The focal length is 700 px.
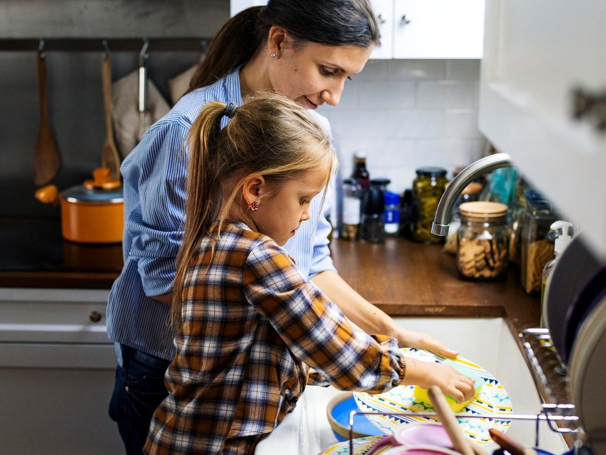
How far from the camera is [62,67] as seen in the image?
2580 mm

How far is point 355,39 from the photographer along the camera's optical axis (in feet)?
4.31

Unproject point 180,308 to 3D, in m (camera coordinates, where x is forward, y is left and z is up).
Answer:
(1.10, 0.19, -0.13)

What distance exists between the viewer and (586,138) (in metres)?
0.39

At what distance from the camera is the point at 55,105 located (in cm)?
260

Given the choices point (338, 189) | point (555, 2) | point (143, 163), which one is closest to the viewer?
point (555, 2)

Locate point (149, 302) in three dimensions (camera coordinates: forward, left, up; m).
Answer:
(1.37, 0.30, -0.15)

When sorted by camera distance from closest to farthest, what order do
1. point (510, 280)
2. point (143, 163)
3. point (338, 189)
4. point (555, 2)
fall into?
point (555, 2), point (143, 163), point (510, 280), point (338, 189)

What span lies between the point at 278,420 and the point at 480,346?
3.14 feet

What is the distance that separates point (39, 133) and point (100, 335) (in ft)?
3.04

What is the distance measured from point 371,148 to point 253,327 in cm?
157

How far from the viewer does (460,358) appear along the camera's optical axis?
49.7 inches

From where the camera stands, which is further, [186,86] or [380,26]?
[186,86]

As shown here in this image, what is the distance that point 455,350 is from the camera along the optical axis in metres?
1.84

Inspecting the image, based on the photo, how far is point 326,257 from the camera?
154 cm

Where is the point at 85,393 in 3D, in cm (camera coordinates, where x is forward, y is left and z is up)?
(213, 67, -51)

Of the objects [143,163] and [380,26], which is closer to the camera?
[143,163]

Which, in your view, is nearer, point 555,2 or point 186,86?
point 555,2

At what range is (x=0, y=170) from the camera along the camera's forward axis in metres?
2.64

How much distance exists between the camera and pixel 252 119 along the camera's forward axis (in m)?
1.09

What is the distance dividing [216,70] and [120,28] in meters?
1.26

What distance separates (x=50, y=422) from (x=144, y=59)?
4.20 feet

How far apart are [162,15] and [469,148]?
1.20m
